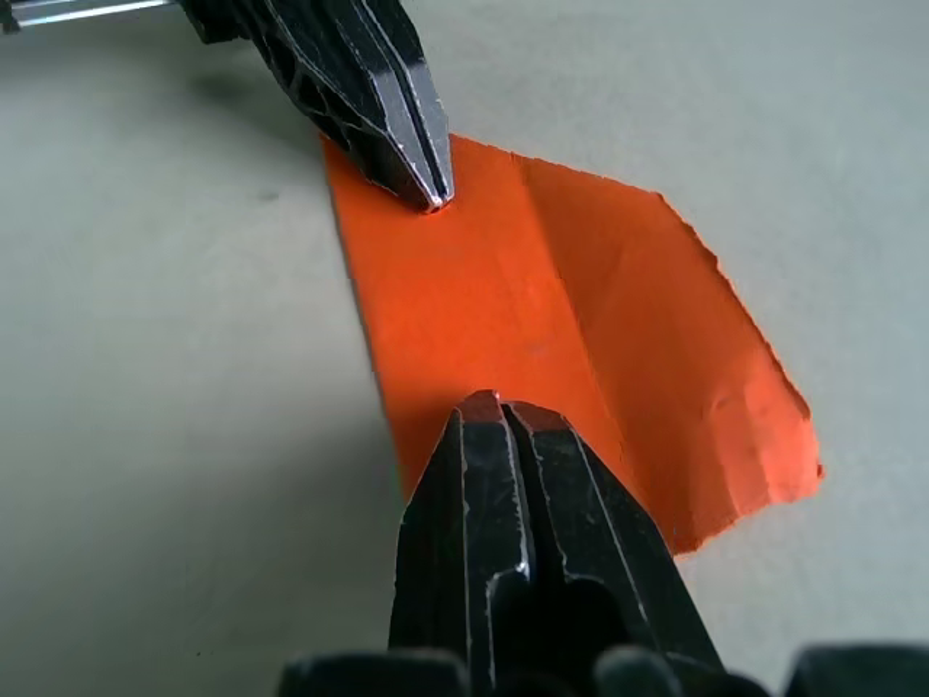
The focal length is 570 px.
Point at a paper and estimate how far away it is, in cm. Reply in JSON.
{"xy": [559, 291], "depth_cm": 12.4}
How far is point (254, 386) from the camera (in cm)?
11.2
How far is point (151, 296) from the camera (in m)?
0.12
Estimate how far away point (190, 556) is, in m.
0.10
